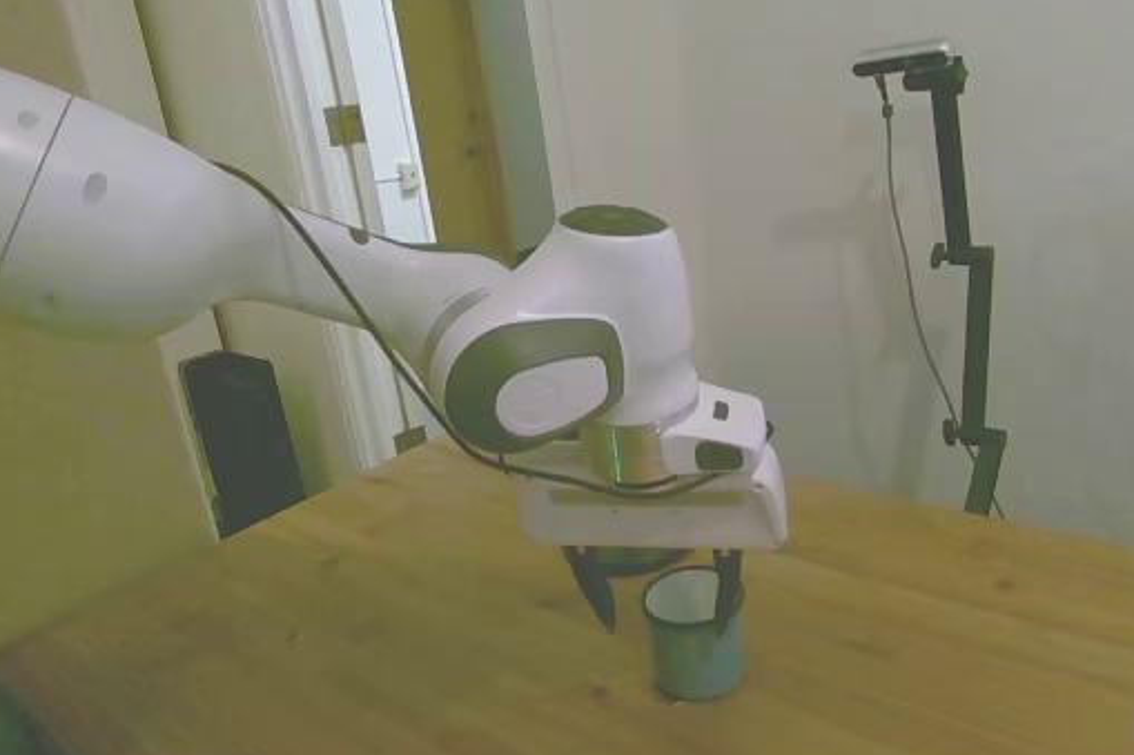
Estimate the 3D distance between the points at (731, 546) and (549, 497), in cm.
13.8
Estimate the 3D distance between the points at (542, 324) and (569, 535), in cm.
21.4
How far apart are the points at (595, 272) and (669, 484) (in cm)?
17.3
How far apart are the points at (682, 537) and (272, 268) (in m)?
0.33
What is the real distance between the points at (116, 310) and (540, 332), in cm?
21.1
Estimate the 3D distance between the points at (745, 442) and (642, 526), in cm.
11.2
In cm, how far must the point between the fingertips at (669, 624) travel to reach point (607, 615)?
5.1
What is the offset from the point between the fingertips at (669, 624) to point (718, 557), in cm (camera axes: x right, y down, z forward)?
3.3, -6.8, -5.2
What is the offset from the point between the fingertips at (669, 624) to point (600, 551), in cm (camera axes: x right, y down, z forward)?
-5.4, -6.8, -3.5
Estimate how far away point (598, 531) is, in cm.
64.4
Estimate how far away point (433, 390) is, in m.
0.53
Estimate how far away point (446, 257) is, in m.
0.60
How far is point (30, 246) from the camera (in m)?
0.37
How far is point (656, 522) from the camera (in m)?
0.63
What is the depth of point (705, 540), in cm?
63.0
